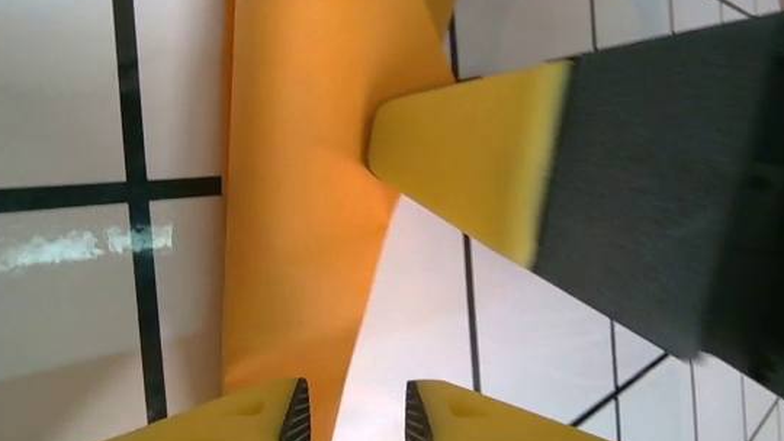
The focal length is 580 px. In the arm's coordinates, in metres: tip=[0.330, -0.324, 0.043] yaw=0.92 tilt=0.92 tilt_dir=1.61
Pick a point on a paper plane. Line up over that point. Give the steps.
Paper plane: at (311, 63)
Going straight down, the gripper lands at: (247, 373)
Offset right in the picture ≈ 0.011 m
Offset up in the picture ≈ 0.065 m
Picture right, in the arm's axes = (cos(yaw), sin(yaw)) = (cos(0.92), sin(0.92)) = (0.606, 0.796)
Picture up, in the arm's axes = (-sin(yaw), cos(yaw)) = (-0.796, 0.606)
Move = offset right × picture right + offset up × picture up = 0.011 × (0.606, 0.796) + 0.065 × (-0.796, 0.606) = (-0.045, 0.048) m
New position = tip + move = (0.330, -0.324) + (-0.045, 0.048) = (0.285, -0.276) m
Length of the move = √((-0.045)² + 0.048²) = 0.066 m
Already lined up (within 0.02 m)? 0.066 ≥ 0.02, so no
